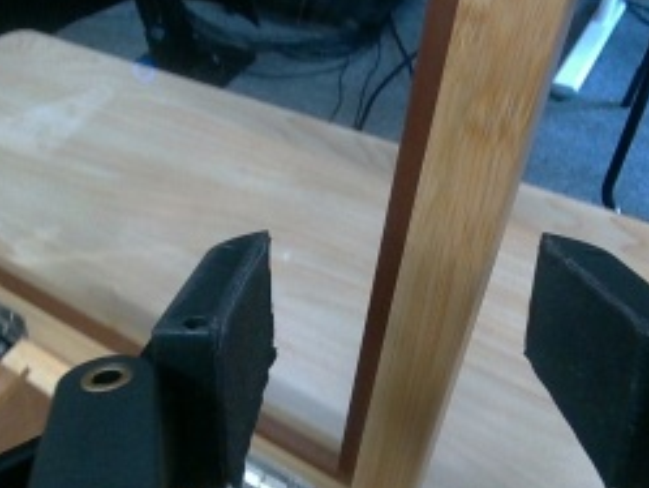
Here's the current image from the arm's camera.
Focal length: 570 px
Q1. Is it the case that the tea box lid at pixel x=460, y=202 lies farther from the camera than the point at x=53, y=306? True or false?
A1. false

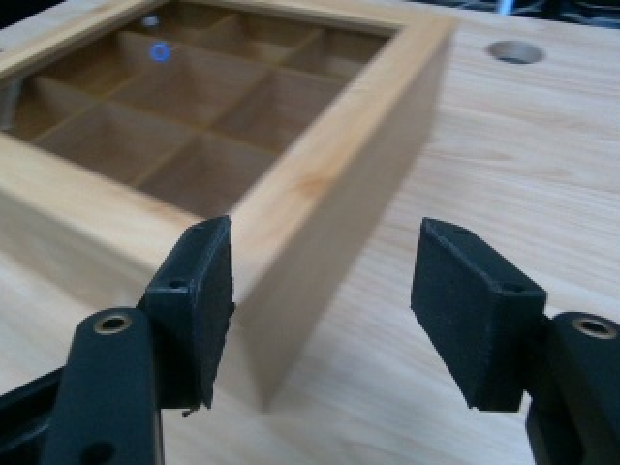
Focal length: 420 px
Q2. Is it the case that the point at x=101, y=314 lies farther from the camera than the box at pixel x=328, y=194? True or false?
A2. false

